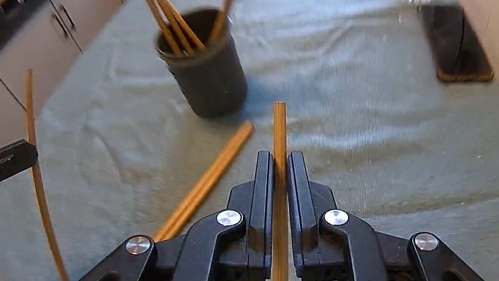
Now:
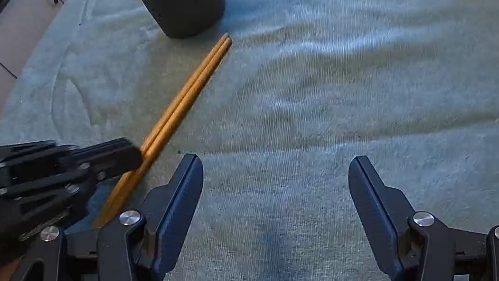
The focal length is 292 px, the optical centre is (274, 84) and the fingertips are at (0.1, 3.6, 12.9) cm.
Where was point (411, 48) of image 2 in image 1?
[401, 144]
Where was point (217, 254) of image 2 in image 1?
out of view
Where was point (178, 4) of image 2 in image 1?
[210, 92]
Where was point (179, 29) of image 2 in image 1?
[207, 112]
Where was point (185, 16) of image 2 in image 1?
[214, 102]
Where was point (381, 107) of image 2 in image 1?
[372, 193]
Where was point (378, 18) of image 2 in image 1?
[376, 118]
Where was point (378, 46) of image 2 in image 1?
[374, 143]
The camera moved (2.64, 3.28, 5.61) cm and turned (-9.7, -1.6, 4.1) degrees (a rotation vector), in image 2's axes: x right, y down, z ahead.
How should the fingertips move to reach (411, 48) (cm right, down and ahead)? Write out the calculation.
Match in image 1: (401, 144)
Lens distortion: too large to triangulate
Estimated depth: about 20.6 cm
Right of the camera: about 10.5 cm
Down from the camera: about -2.8 cm
From the fingertips = (right, down, depth) - fingertips = (10.5, -2.8, 20.6) - (0.1, 3.6, 12.9) = (10.4, -6.4, 7.7) cm
Between the fingers? no
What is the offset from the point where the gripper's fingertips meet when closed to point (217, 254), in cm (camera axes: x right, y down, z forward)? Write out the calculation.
Match in image 1: out of view, so can't triangulate
Estimated depth: about 15.7 cm
Right of the camera: about -3.6 cm
Down from the camera: about 10.6 cm
From the fingertips = (right, down, depth) - fingertips = (-3.6, 10.6, 15.7) - (0.1, 3.6, 12.9) = (-3.7, 7.0, 2.8) cm
Between the fingers? no
